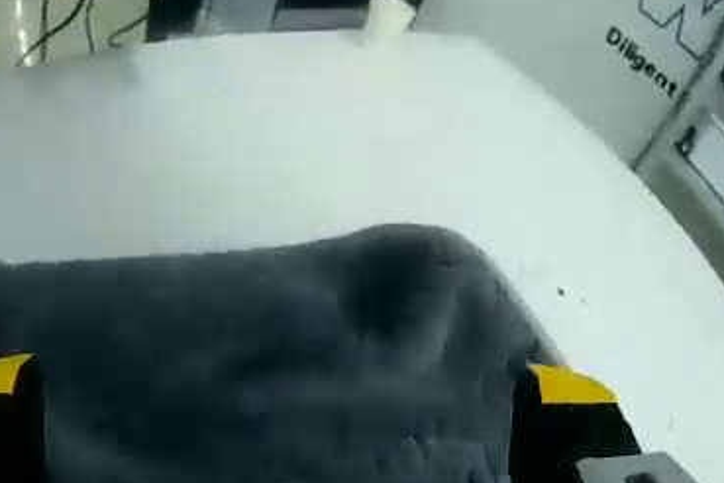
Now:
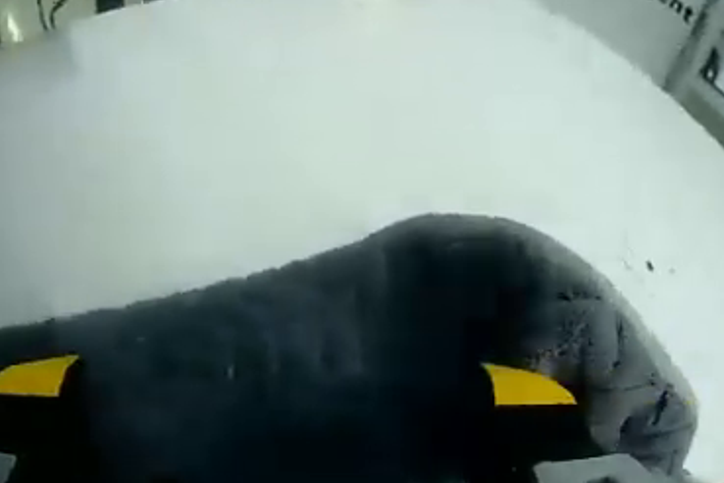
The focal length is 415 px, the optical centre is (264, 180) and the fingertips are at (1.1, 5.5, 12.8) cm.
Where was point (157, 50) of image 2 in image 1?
[205, 77]
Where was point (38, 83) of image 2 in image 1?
[107, 89]
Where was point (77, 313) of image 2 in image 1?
[141, 256]
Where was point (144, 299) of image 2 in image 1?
[186, 254]
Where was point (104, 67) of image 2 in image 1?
[162, 86]
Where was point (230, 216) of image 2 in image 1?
[249, 209]
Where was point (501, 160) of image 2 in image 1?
[454, 197]
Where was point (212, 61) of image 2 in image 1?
[247, 97]
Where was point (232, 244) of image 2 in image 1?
[247, 228]
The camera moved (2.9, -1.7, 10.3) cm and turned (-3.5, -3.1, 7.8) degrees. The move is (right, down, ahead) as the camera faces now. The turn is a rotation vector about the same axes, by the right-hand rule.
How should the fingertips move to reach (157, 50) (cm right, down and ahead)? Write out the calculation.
Match in image 1: (205, 77)
Lens distortion: small
Corrected for the turn = (205, 77) rotated by (3.5, 3.1, -7.8) degrees = (212, 58)
Disparity in x = 212 - 157 = 55 px
Pixels from centre = 212 - 264 = -52 px
Depth = (focal length · move right - pixels from centre · move ahead) / disparity = (415 · 2.9 - (-52) · 10.3) / 55 = (1203.5 - (-535.6)) / 55 = 1739.1 / 55 = 31.6 cm
Right of the camera ≈ -8.6 cm
Down from the camera ≈ -10.5 cm
From the fingertips = (right, down, depth) - fingertips = (-8.6, -10.5, 31.6) - (1.1, 5.5, 12.8) = (-9.7, -16.0, 18.8) cm
Would closing now pinch that exact spot? no
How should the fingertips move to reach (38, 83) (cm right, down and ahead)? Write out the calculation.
Match in image 1: (107, 89)
Lens distortion: too large to triangulate
Depth by eye ≈ 27.2 cm
Right of the camera ≈ -17.0 cm
Down from the camera ≈ -7.3 cm
From the fingertips = (right, down, depth) - fingertips = (-17.0, -7.3, 27.2) - (1.1, 5.5, 12.8) = (-18.1, -12.8, 14.4) cm
Would closing now pinch that exact spot? no
